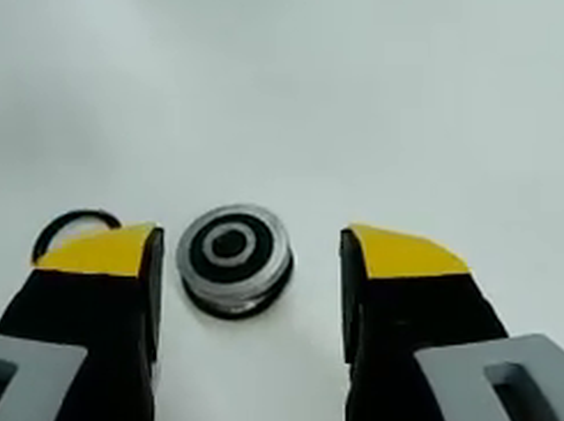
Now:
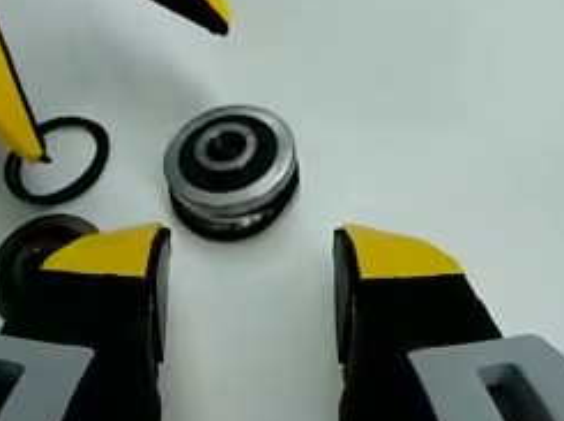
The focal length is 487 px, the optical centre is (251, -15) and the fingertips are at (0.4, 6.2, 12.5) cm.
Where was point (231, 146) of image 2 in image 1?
[233, 243]
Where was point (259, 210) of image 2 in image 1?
[260, 295]
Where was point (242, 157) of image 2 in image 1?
[244, 254]
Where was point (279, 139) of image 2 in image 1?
[275, 235]
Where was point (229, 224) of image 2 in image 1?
[233, 306]
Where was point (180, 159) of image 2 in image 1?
[190, 254]
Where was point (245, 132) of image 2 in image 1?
[245, 231]
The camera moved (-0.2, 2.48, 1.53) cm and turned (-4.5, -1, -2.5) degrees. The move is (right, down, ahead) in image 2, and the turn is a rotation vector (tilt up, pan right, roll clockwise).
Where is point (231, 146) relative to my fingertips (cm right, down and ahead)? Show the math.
Same point in image 1: (233, 243)
Lens distortion: too large to triangulate
Depth by eye: about 14.5 cm
Right of the camera: about -0.6 cm
Down from the camera: about 5.0 cm
Offset = (right, down, depth) - fingertips = (-0.6, 5.0, 14.5) - (0.4, 6.2, 12.5) = (-1.0, -1.2, 2.0) cm
If I closed now, would that point be between the fingertips? no
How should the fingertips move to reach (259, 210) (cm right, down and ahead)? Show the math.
Same point in image 1: (260, 295)
Lens distortion: too large to triangulate
Depth by eye: about 13.2 cm
Right of the camera: about 0.2 cm
Down from the camera: about 6.6 cm
Offset = (right, down, depth) - fingertips = (0.2, 6.6, 13.2) - (0.4, 6.2, 12.5) = (-0.2, 0.4, 0.7) cm
If I closed now, would that point be between the fingertips? maybe
